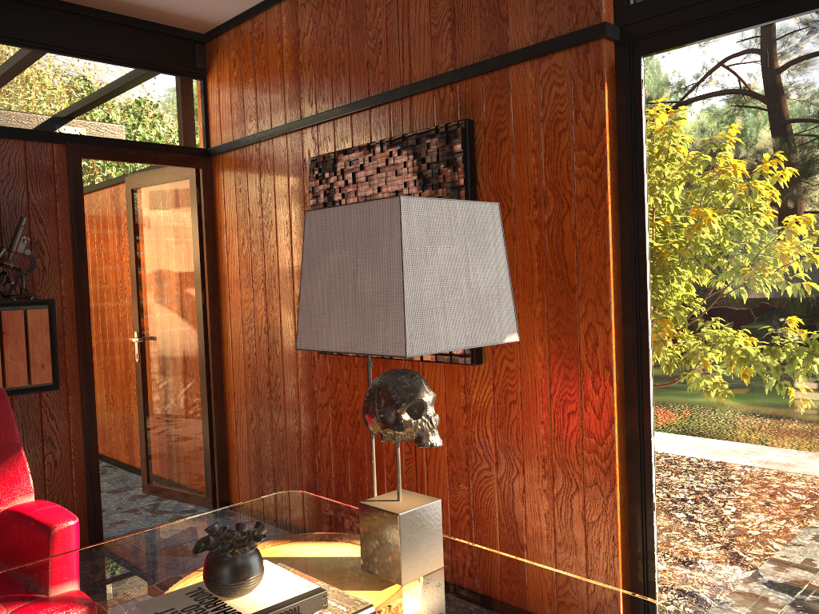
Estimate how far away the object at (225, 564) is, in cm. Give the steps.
Edges: (236, 523), (235, 597)
True size ≈ 12.6 cm
Size in the image = √((236 - 235)² + (597 - 523)²) = 74 px
Focal length ≈ 710 px
Distance = focal length × true size / size in the image = 710 × 12.6 / 74 = 120.9 cm
